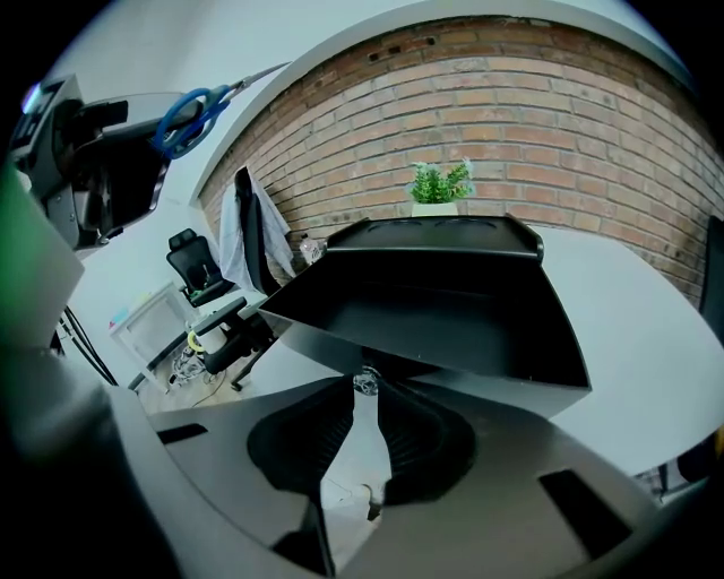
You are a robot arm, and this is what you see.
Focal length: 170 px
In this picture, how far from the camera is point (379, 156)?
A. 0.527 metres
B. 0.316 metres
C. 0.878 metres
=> A
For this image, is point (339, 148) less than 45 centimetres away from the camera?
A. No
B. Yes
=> A
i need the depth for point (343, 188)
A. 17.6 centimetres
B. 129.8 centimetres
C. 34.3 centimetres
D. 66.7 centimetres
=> D
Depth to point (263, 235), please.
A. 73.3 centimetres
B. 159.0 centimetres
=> A
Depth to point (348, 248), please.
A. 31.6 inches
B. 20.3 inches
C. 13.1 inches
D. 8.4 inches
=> D
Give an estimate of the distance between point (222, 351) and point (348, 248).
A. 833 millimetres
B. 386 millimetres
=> A
